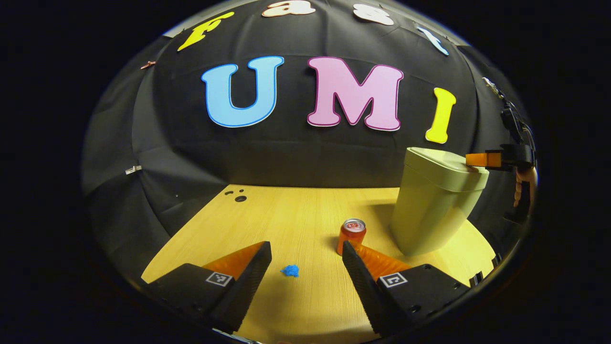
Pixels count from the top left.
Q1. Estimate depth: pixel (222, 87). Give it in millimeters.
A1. roughly 424mm

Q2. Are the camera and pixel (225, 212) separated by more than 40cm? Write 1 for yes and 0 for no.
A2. 1

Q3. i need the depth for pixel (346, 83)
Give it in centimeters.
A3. roughly 43.3cm

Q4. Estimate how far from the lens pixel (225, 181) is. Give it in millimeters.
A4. roughly 674mm

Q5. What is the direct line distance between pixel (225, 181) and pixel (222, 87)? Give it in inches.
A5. roughly 19.3in

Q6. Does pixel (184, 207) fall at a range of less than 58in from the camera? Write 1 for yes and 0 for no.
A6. 1

